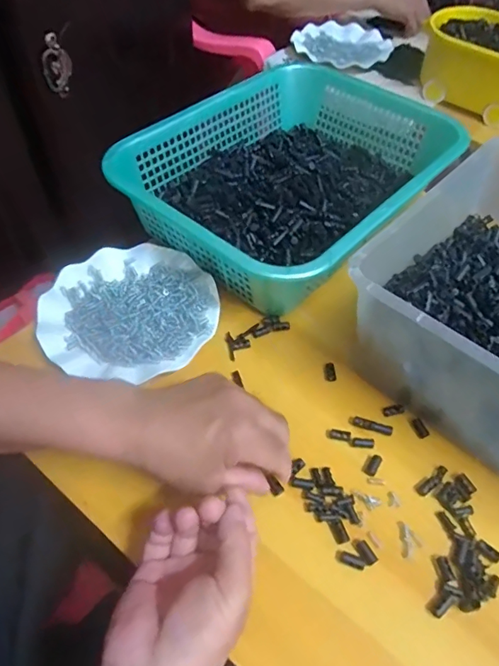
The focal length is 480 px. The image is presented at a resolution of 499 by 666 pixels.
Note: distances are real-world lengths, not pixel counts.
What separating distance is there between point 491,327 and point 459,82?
1.736 feet

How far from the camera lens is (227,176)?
1.922ft

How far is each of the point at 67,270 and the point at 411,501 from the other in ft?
1.378

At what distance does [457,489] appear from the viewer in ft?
1.354

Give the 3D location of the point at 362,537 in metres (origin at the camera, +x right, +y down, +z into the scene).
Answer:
(0.092, 0.166, 0.389)

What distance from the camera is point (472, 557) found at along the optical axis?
37.5cm

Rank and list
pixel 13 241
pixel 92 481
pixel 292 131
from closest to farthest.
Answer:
pixel 92 481 < pixel 292 131 < pixel 13 241

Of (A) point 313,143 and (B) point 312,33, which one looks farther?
(B) point 312,33

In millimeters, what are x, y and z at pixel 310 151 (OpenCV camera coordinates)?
(87, -257, 677)

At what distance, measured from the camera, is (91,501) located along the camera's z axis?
0.403 metres

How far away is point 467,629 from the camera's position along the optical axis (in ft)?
1.150

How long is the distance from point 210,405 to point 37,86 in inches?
25.49

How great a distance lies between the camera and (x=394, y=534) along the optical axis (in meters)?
0.391

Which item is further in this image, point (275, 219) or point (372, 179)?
point (372, 179)

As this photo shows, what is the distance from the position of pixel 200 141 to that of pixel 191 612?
54.5cm

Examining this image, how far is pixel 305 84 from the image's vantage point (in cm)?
69.6

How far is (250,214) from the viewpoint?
0.556 m

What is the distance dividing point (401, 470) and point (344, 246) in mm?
209

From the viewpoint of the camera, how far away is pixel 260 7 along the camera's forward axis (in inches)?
35.73

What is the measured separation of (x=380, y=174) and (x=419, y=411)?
36.1 cm

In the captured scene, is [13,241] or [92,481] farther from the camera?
[13,241]

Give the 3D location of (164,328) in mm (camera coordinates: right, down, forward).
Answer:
(-87, -5, 486)

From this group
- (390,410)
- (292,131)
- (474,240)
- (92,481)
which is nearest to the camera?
(92,481)
